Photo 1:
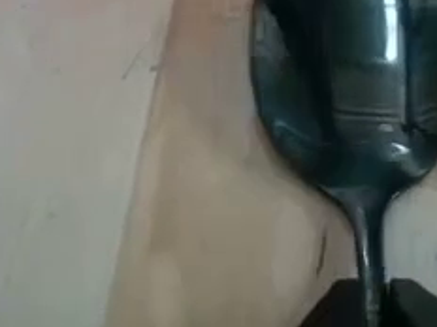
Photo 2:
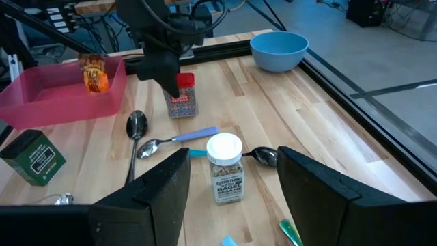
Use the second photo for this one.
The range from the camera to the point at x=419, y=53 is 235.5cm.
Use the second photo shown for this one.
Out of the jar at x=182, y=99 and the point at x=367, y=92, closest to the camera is the jar at x=182, y=99.
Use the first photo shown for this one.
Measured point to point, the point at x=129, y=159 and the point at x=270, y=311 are 3.9cm apart.
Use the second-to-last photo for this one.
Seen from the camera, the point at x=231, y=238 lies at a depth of 10.7cm.
